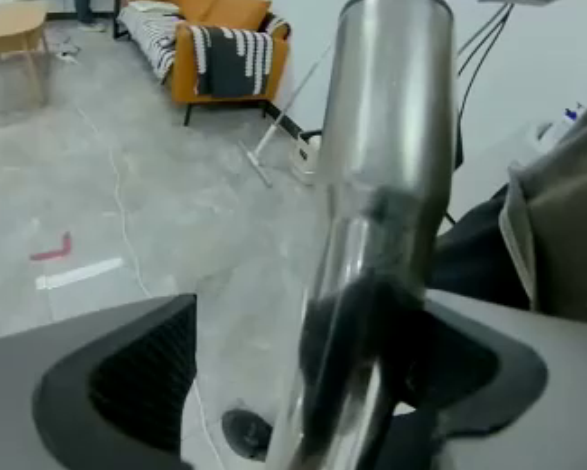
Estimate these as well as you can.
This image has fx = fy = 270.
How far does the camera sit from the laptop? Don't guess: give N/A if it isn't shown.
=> N/A
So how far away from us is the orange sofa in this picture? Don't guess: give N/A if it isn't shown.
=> 105.8 cm.
